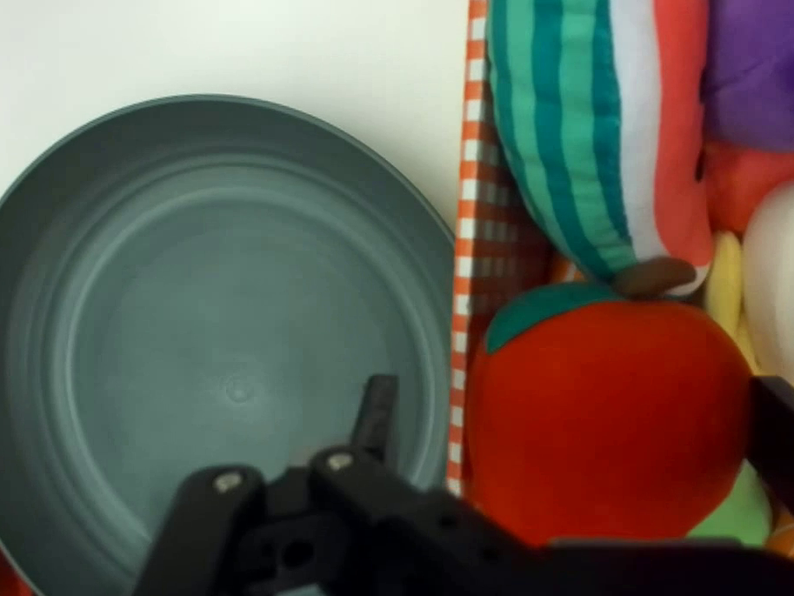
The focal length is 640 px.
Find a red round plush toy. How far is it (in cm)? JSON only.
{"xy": [610, 377], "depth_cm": 15.1}
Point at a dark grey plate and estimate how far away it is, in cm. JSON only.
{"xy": [208, 277], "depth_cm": 29.2}
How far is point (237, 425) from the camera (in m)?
0.298
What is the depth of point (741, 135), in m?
0.164
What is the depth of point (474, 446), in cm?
17.4
